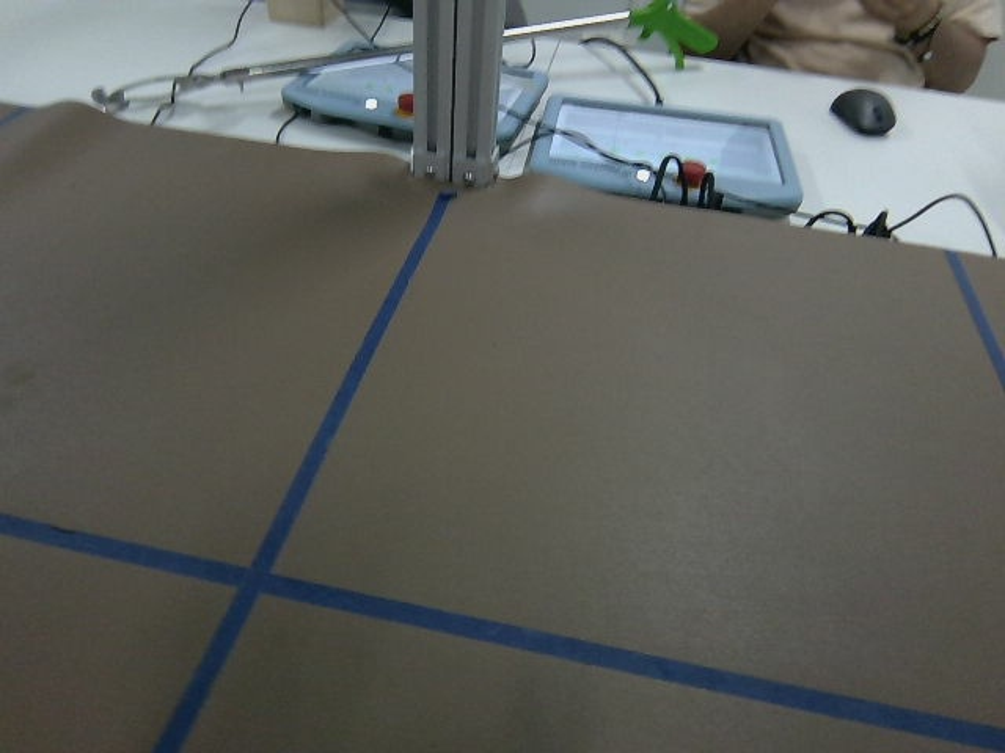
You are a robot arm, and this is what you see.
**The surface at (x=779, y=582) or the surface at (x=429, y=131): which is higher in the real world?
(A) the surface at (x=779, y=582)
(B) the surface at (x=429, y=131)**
(B) the surface at (x=429, y=131)

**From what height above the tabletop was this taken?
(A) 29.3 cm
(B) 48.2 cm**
(A) 29.3 cm

